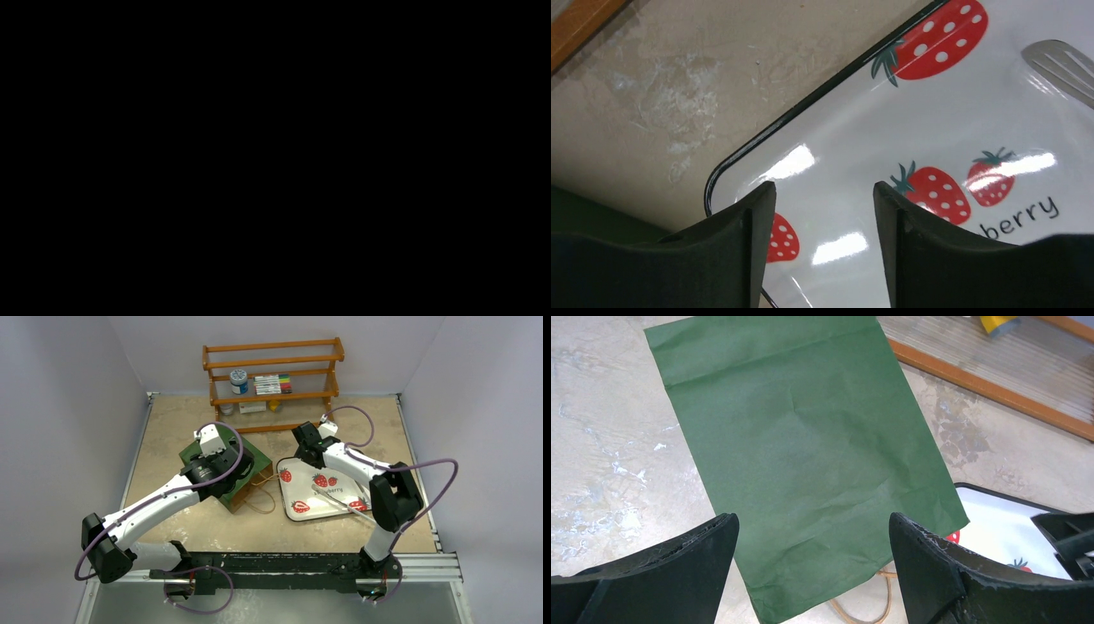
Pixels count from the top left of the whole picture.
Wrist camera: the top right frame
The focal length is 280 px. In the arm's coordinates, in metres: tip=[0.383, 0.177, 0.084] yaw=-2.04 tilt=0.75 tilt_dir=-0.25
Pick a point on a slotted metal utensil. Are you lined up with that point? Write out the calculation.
Slotted metal utensil: pixel (1063, 64)
Where the gripper would land, going straight down: (843, 164)
Error right in the picture ≈ 0.143 m
Error up in the picture ≈ 0.071 m
Picture right, in the arm's axes = (cos(yaw), sin(yaw)) = (cos(-2.04), sin(-2.04)) = (-0.452, -0.892)
Picture up, in the arm's axes = (-sin(yaw), cos(yaw)) = (0.892, -0.452)
Move = error right × picture right + error up × picture up = 0.143 × (-0.452, -0.892) + 0.071 × (0.892, -0.452) = (-0.001, -0.160) m
New position = tip + move = (0.383, 0.177) + (-0.001, -0.160) = (0.382, 0.017) m
Distance to move = √((-0.001)² + (-0.160)²) = 0.160 m
Lined up (within 0.02 m)? 0.160 ≥ 0.02, so no
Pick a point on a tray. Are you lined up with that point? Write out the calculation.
Tray: pixel (742, 154)
Where the gripper would land, going straight down: (843, 164)
Error right in the picture ≈ -0.083 m
Error up in the picture ≈ 0.006 m
Picture right, in the arm's axes = (cos(yaw), sin(yaw)) = (cos(-2.04), sin(-2.04)) = (-0.452, -0.892)
Picture up, in the arm's axes = (-sin(yaw), cos(yaw)) = (0.892, -0.452)
Move = error right × picture right + error up × picture up = -0.083 × (-0.452, -0.892) + 0.006 × (0.892, -0.452) = (0.043, 0.071) m
New position = tip + move = (0.383, 0.177) + (0.043, 0.071) = (0.426, 0.248) m
Distance to move = √(0.043² + 0.071²) = 0.083 m
Lined up (within 0.02 m)? 0.083 ≥ 0.02, so no
